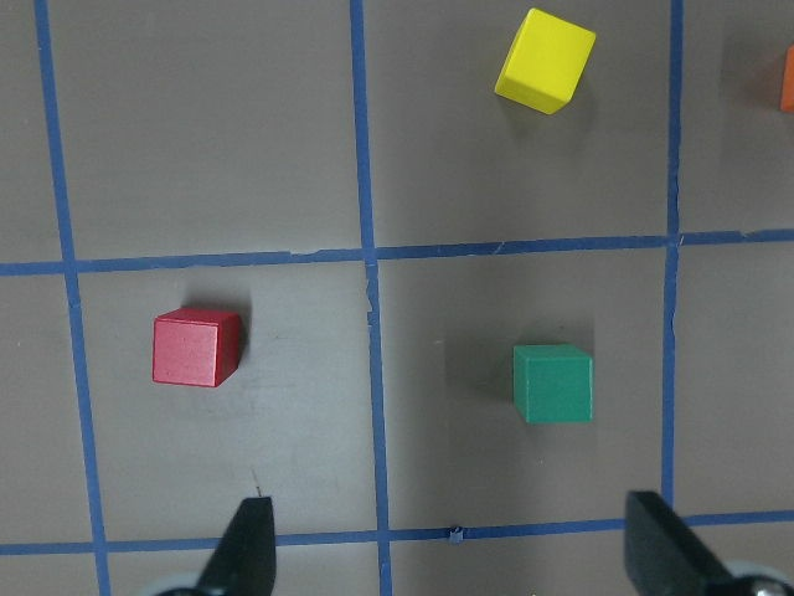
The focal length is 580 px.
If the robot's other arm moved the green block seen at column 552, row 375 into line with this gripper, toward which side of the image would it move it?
left
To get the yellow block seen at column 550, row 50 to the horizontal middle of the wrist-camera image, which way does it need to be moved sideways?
left
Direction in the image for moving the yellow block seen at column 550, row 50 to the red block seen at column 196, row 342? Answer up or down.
down
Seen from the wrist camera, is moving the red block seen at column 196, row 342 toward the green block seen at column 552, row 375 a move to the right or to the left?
right
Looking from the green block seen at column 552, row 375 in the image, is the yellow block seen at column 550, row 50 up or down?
up
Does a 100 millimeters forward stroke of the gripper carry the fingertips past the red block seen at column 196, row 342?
No
